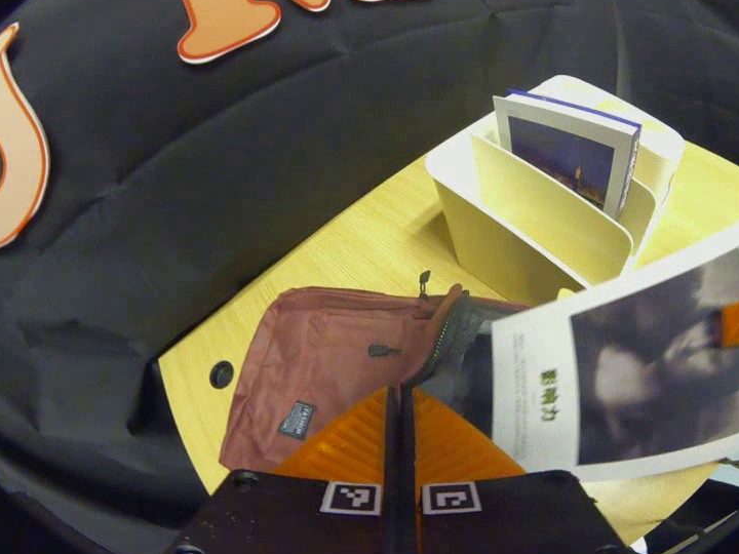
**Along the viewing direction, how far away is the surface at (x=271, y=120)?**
14.1 in

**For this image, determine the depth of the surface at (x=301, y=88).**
13.6 in

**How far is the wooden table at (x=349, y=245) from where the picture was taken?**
22.2 in

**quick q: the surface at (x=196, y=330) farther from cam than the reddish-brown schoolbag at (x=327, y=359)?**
Yep

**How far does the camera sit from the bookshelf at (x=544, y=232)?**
15.2 in

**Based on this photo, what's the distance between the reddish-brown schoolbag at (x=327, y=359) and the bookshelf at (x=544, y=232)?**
12.9 in

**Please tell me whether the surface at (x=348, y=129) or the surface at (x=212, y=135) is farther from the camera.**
The surface at (x=348, y=129)

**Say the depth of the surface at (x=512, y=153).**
14.0 in

